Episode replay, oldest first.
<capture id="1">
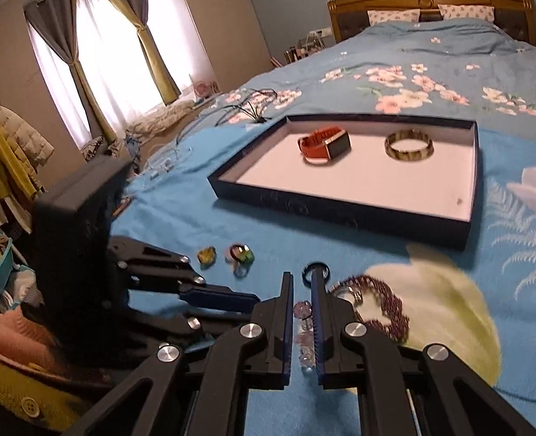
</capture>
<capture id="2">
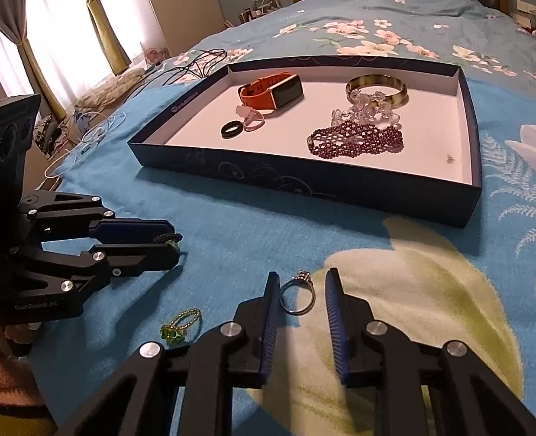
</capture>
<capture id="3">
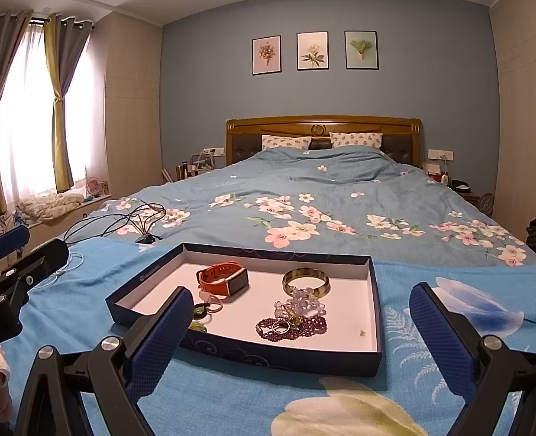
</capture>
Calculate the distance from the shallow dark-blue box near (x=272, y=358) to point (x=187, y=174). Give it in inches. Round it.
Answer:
101 inches
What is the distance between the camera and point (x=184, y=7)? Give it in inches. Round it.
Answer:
83 inches
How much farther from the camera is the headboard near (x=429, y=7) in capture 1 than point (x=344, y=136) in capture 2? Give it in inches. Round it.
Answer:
42 inches
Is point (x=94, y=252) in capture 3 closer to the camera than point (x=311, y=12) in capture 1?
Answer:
yes
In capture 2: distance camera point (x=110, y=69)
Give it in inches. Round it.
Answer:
77 inches
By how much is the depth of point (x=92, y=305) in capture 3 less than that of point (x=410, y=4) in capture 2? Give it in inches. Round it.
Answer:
26 inches
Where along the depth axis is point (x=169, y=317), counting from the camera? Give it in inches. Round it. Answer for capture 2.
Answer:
6 inches
